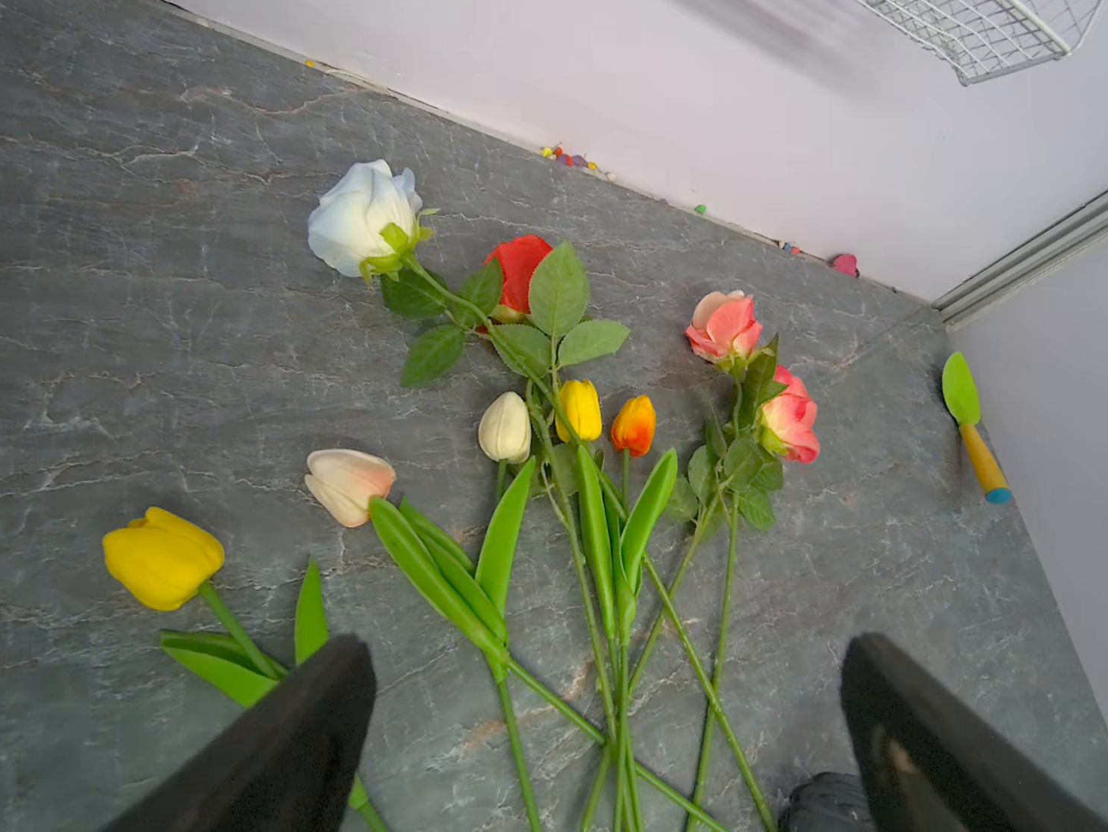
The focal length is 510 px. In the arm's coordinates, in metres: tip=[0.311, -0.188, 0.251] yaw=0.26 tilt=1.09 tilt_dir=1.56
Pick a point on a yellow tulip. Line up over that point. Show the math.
Yellow tulip: at (164, 554)
Where the gripper would land: (401, 696)
Error right in the picture ≈ -0.120 m
Error up in the picture ≈ 0.052 m
Picture right, in the arm's axes = (cos(yaw), sin(yaw)) = (cos(0.26), sin(0.26)) = (0.966, 0.257)
Picture up, in the arm's axes = (-sin(yaw), cos(yaw)) = (-0.257, 0.966)
Move = error right × picture right + error up × picture up = -0.120 × (0.966, 0.257) + 0.052 × (-0.257, 0.966) = (-0.129, 0.019) m
New position = tip + move = (0.311, -0.188) + (-0.129, 0.019) = (0.182, -0.169) m
Length of the move = √((-0.129)² + 0.019²) = 0.130 m
Lined up to begin with (within 0.02 m)? 0.130 ≥ 0.02, so no
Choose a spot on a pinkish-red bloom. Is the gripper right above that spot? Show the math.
Pinkish-red bloom: at (790, 412)
Where the gripper would land: (401, 696)
Error right in the picture ≈ 0.279 m
Error up in the picture ≈ 0.200 m
Picture right, in the arm's axes = (cos(yaw), sin(yaw)) = (cos(0.26), sin(0.26)) = (0.966, 0.257)
Picture up, in the arm's axes = (-sin(yaw), cos(yaw)) = (-0.257, 0.966)
Move = error right × picture right + error up × picture up = 0.279 × (0.966, 0.257) + 0.200 × (-0.257, 0.966) = (0.218, 0.265) m
New position = tip + move = (0.311, -0.188) + (0.218, 0.265) = (0.529, 0.077) m
Length of the move = √(0.218² + 0.265²) = 0.343 m
Lined up (within 0.02 m)? 0.343 ≥ 0.02, so no
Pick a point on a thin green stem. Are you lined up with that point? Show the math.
Thin green stem: at (715, 705)
Where the gripper would land: (401, 696)
Error right in the picture ≈ 0.200 m
Error up in the picture ≈ -0.003 m
Picture right, in the arm's axes = (cos(yaw), sin(yaw)) = (cos(0.26), sin(0.26)) = (0.966, 0.257)
Picture up, in the arm's axes = (-sin(yaw), cos(yaw)) = (-0.257, 0.966)
Move = error right × picture right + error up × picture up = 0.200 × (0.966, 0.257) + (-0.003) × (-0.257, 0.966) = (0.194, 0.049) m
New position = tip + move = (0.311, -0.188) + (0.194, 0.049) = (0.505, -0.139) m
Length of the move = √(0.194² + 0.049²) = 0.200 m
Lined up (within 0.02 m)? 0.200 ≥ 0.02, so no
